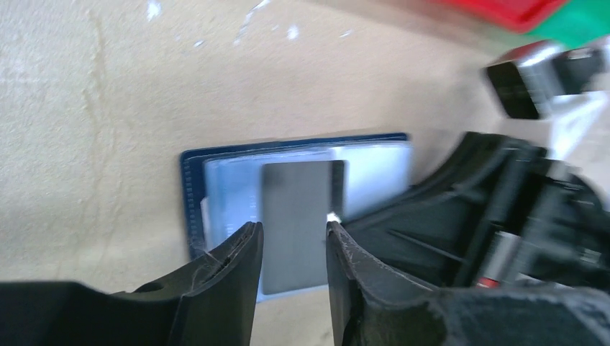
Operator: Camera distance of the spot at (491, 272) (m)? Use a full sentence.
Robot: The spot at (491, 272) sits 0.175 metres from the camera.
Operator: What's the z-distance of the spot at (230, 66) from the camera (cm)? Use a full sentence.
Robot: Seen from the camera, the spot at (230, 66) lies at a depth of 16.1 centimetres.
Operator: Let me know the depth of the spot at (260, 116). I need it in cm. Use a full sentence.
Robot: The distance between the lens and the spot at (260, 116) is 17.6 centimetres.
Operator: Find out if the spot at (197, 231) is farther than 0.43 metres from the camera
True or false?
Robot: false
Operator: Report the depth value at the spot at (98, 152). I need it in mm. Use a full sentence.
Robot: From where the picture was taken, the spot at (98, 152) is about 141 millimetres away.
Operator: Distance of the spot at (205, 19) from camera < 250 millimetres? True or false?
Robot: true
